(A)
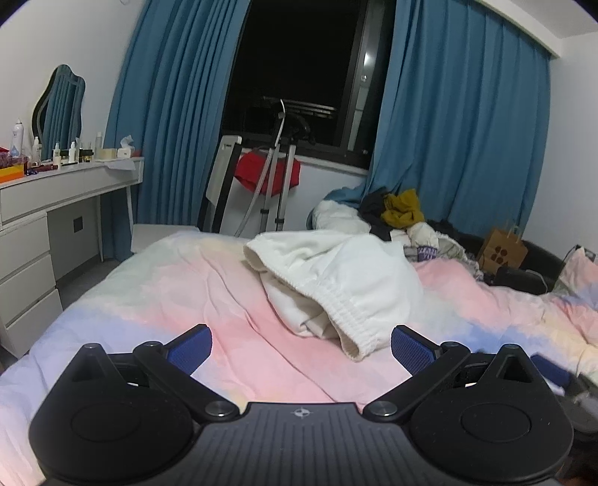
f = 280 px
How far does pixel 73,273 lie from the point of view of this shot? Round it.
5 feet
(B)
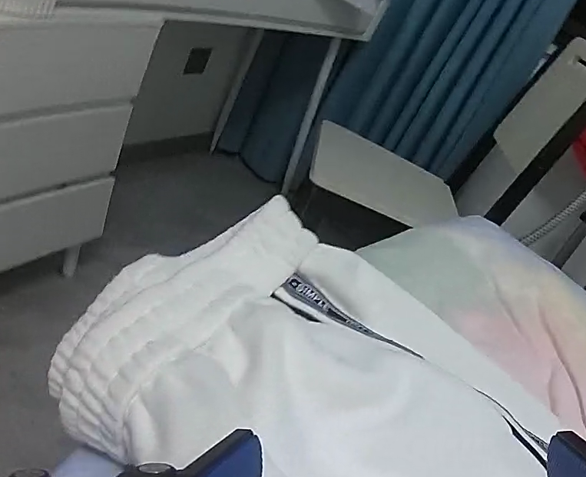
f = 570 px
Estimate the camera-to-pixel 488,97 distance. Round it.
5 feet
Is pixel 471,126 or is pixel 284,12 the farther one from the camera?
pixel 471,126
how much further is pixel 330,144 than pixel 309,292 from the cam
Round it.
4 feet
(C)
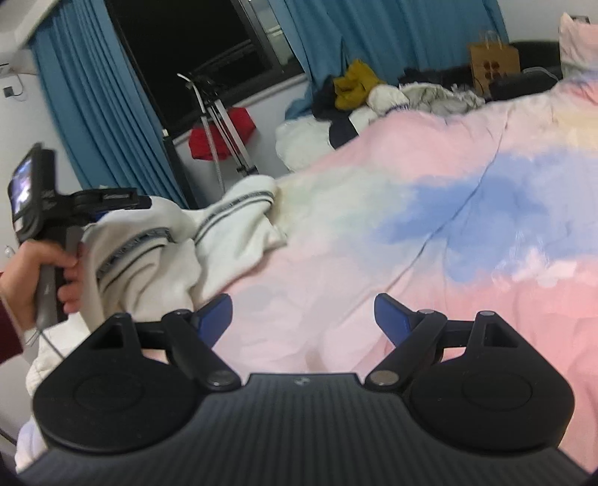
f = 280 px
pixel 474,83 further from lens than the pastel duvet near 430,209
yes
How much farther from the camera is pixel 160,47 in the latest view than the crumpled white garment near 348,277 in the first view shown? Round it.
3 feet
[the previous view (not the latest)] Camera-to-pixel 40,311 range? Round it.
4 feet
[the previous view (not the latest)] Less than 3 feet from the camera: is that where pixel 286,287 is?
yes
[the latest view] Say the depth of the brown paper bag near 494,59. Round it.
3 feet
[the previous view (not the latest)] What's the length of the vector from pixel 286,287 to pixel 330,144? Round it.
4 feet
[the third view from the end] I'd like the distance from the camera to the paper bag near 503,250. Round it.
5 feet
